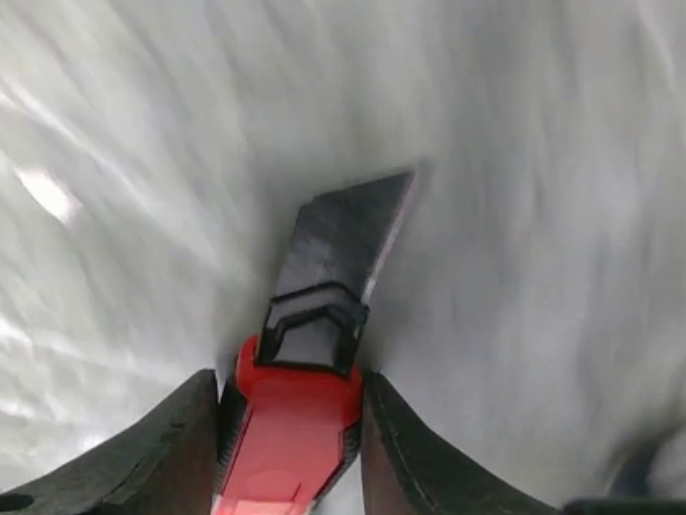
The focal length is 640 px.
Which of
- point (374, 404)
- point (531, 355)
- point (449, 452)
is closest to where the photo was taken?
point (449, 452)

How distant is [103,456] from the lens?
3.52 inches

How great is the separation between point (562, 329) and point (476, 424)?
1.48 inches

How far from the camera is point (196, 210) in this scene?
0.121m

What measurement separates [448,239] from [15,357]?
0.112 m

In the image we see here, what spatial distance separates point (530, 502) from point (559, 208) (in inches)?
2.19

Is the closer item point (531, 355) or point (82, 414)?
point (531, 355)

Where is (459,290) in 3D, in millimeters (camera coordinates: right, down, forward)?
(23, 7, 128)

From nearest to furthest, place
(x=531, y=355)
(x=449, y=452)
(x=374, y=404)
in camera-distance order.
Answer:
(x=449, y=452), (x=374, y=404), (x=531, y=355)

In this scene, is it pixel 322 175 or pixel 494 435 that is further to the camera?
pixel 494 435

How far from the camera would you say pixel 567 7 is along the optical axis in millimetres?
92

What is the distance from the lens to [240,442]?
13.6cm

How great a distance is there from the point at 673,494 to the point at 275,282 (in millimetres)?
121

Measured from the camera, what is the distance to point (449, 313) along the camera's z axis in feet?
0.434

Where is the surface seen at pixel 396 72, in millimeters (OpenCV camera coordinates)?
(8, -28, 100)

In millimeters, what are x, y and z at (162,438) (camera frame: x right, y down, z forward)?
(-28, 28, 97)

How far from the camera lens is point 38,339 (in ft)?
0.494

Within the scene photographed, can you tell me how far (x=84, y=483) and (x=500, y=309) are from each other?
85 mm

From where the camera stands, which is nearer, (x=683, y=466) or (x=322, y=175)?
(x=322, y=175)

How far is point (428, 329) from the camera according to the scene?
13.6cm

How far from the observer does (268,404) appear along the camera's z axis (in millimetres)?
129

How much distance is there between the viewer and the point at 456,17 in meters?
0.094

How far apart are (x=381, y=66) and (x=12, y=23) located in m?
0.058
